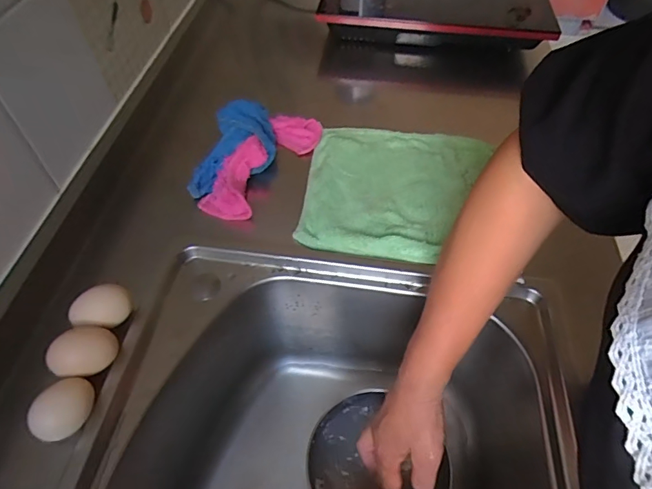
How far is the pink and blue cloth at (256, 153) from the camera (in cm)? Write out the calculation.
Opposite edges: (263, 106), (218, 218)
True span: about 14.7 cm
Span in the image = sqrt((263 - 218)^2 + (218 - 106)^2) = 121 px
Focal length: about 440 px
Distance = focal length * true span / span in the image = 440 * 14.7 / 121 = 53.5 cm
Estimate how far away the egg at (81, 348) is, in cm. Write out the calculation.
Opposite edges: (46, 352), (118, 352)
True span: about 6.3 cm
Span in the image = 118 - 46 = 72 px
Distance = focal length * true span / span in the image = 440 * 6.3 / 72 = 38.5 cm
